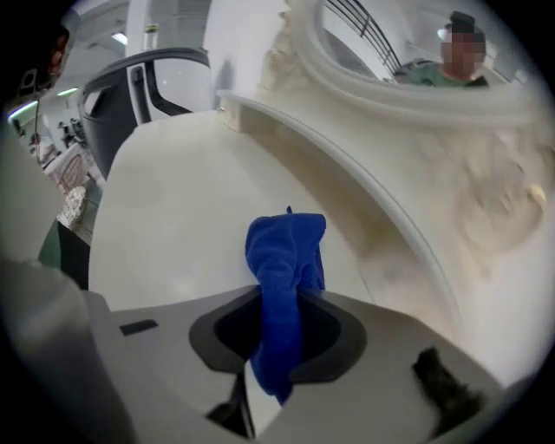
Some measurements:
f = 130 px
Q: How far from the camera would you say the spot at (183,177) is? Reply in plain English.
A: That's 0.170 m.
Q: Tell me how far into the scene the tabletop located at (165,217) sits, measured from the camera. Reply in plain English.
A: Its depth is about 0.130 m.
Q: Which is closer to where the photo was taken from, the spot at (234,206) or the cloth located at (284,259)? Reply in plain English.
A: The cloth located at (284,259) is in front.
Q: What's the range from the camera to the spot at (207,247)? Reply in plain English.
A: The spot at (207,247) sits about 0.125 m away.
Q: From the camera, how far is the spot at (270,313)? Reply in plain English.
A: Around 0.079 m.
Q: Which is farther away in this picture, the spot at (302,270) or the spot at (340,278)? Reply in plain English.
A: I'd go with the spot at (340,278).
